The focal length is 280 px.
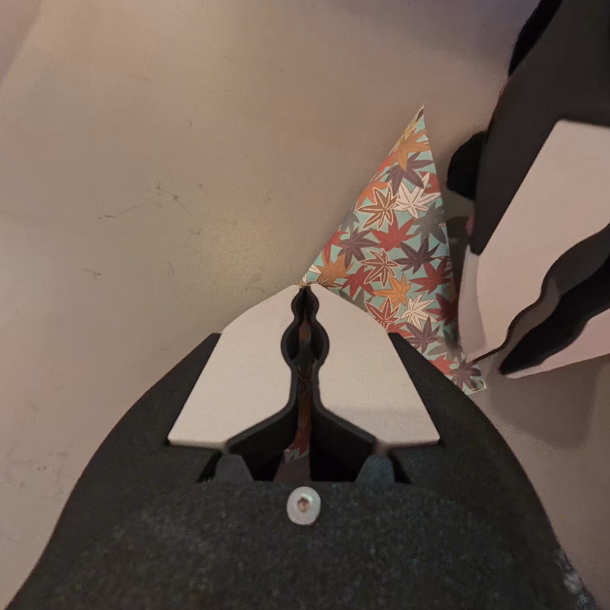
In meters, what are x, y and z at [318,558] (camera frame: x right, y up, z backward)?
(0.002, -0.039, -0.042)

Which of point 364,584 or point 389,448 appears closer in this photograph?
point 364,584

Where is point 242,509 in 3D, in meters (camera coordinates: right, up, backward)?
(-0.011, -0.035, -0.048)

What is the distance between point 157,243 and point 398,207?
123 mm

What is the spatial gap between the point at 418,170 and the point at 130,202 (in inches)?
5.78

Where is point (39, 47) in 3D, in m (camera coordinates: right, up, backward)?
(-0.152, 0.147, -0.166)

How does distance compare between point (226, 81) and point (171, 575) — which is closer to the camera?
point (171, 575)

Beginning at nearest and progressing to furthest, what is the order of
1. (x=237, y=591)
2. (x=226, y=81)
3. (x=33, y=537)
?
(x=237, y=591)
(x=33, y=537)
(x=226, y=81)

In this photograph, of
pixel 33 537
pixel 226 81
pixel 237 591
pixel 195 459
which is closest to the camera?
pixel 237 591

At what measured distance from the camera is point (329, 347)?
0.089 meters

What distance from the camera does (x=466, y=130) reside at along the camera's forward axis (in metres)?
0.163

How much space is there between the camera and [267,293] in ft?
0.480

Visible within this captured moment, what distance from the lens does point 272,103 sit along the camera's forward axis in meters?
0.164

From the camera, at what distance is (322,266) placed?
144 millimetres

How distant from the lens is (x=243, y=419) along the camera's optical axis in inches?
2.65

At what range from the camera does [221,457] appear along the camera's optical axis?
0.061 m

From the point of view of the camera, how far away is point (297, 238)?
151 millimetres

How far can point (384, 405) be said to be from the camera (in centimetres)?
7.0

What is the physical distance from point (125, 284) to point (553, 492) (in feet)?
0.769

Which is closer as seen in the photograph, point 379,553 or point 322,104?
point 379,553

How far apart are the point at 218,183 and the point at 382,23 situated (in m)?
0.141

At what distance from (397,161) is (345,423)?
12.0 centimetres
